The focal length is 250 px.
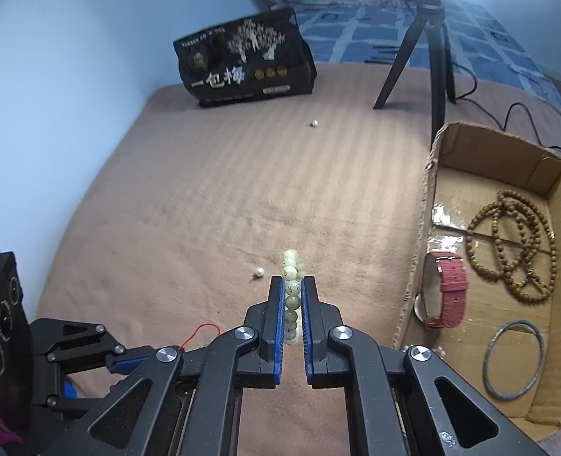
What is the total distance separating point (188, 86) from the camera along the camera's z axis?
394 millimetres

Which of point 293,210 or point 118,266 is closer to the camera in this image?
point 293,210

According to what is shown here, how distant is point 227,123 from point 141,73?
0.382 meters

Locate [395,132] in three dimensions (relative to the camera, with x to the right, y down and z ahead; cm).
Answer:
(14.5, -12.1, 27.9)

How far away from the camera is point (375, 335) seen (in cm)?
18.1

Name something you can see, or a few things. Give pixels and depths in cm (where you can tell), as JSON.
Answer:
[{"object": "tan blanket", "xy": [215, 200], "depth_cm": 30.8}, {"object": "metal bangle", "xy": [512, 360]}, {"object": "red-strapped watch", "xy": [447, 290], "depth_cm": 12.8}, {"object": "pale bead bracelet", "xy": [291, 292]}, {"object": "black tripod", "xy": [437, 58], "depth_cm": 18.0}, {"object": "brown bead necklace", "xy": [514, 249]}]

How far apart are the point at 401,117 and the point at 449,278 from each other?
0.808ft

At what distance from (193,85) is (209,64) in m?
0.054

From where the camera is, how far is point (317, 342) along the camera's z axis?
7.5 centimetres

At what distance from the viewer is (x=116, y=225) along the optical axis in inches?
13.96

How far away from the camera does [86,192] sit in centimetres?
45.7

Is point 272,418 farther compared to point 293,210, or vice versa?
point 293,210

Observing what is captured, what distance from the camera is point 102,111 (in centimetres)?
44.7

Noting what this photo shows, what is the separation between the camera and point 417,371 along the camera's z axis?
0.055m

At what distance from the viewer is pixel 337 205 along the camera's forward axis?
0.830 ft

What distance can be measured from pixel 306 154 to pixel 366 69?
0.756 ft

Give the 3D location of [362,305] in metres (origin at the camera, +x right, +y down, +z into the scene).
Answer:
(0.068, 0.065, 0.198)

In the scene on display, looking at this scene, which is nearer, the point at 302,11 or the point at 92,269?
the point at 92,269
